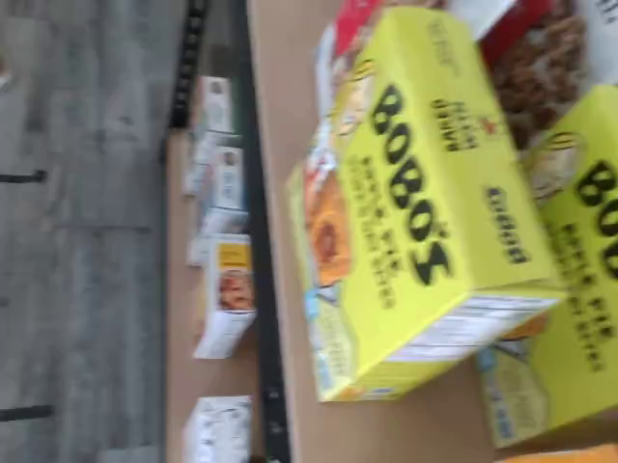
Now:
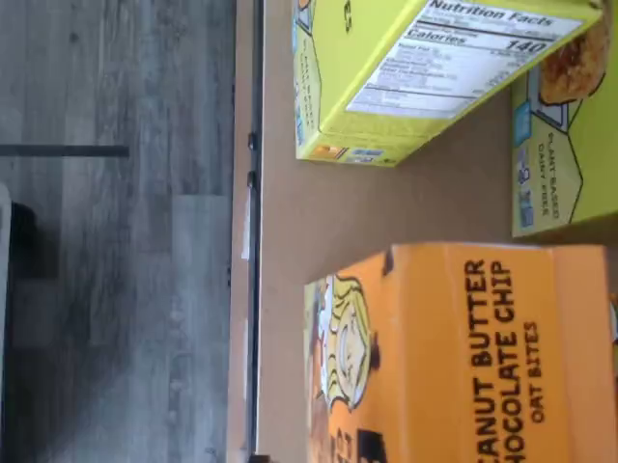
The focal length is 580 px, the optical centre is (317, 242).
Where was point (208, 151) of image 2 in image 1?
[137, 401]
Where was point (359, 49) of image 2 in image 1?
[404, 321]
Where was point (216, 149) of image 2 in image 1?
[146, 398]
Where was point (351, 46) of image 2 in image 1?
[394, 318]
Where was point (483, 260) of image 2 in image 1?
out of view
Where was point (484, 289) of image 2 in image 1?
out of view
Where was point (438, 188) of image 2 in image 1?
[434, 414]
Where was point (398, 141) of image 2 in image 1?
[411, 379]
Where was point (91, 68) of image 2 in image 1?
[17, 331]
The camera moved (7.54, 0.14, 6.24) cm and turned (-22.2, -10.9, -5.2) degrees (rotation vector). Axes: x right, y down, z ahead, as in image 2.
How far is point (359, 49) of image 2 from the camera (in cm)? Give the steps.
Match in image 1: (404, 321)
Lens distortion: small
Without the rotation = (404, 321) rotated by (22.2, 10.9, 5.2) degrees = (528, 104)
Disparity in x = 528 - 359 = 169 px
Pixels from centre = 528 - 317 = 211 px
Depth = (focal length · move right - pixels from centre · move ahead) / disparity = (580 · 7.54 - 211 · 6.24) / 169 = (4373.2 - 1316.64) / 169 = 3056.56 / 169 = 18.1 cm
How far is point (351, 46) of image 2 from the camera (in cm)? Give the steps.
Match in image 1: (394, 318)
Lens distortion: small
Without the rotation = (394, 318) rotated by (22.2, 10.9, 5.2) degrees = (518, 100)
Disparity in x = 518 - 351 = 167 px
Pixels from centre = 518 - 317 = 201 px
Depth = (focal length · move right - pixels from centre · move ahead) / disparity = (580 · 7.54 - 201 · 6.24) / 167 = (4373.2 - 1254.24) / 167 = 3118.96 / 167 = 18.7 cm
